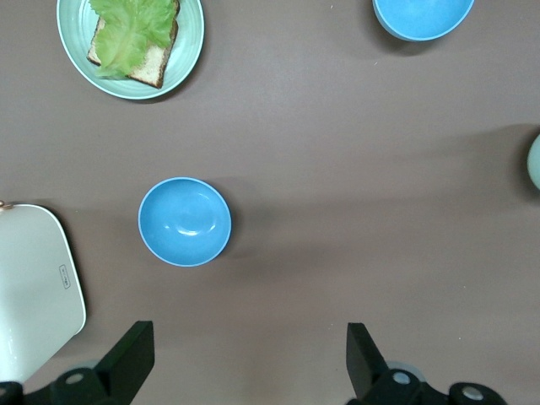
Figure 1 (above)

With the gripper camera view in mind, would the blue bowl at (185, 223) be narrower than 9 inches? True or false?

true

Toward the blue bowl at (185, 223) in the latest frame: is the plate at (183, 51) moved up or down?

down

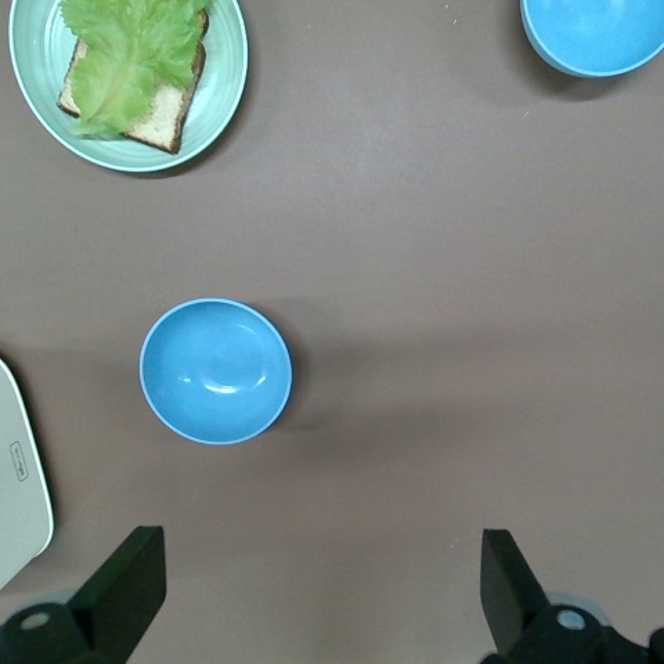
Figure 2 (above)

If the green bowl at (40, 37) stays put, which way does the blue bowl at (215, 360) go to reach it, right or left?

left

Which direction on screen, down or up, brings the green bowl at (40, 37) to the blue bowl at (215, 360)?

down

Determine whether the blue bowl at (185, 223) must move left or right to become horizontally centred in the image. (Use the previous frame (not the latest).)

right

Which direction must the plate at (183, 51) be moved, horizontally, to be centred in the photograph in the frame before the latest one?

right

